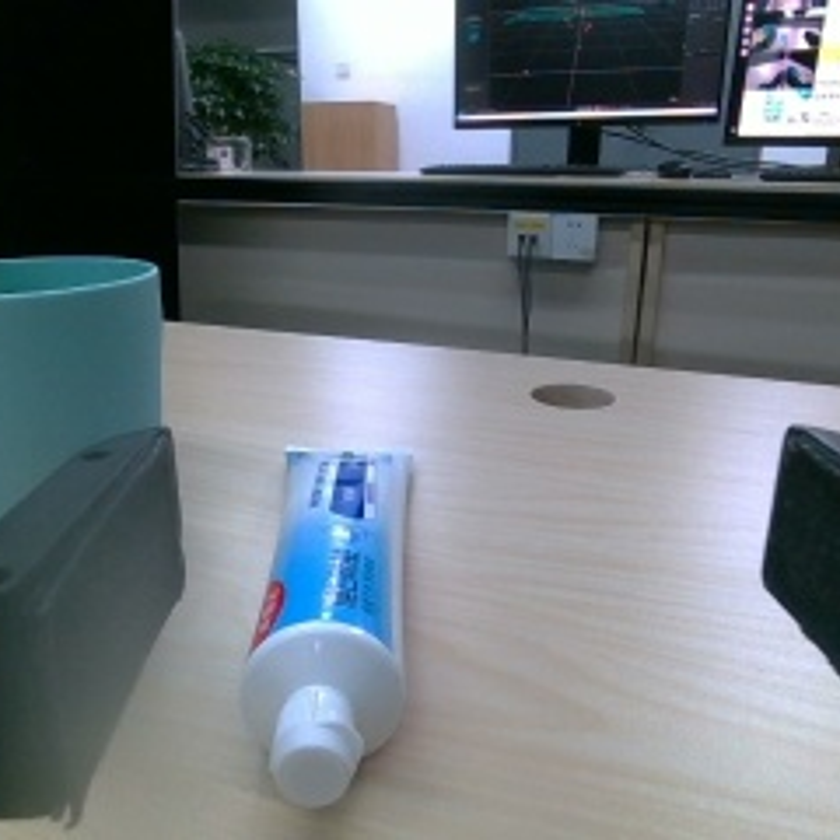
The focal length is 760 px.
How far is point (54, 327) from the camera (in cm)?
21.1
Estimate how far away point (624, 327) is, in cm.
146.4
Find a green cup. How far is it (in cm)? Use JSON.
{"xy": [15, 341], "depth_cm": 20.7}
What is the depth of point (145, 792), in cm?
17.2
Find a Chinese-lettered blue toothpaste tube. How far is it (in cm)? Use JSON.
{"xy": [323, 666], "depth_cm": 16.7}
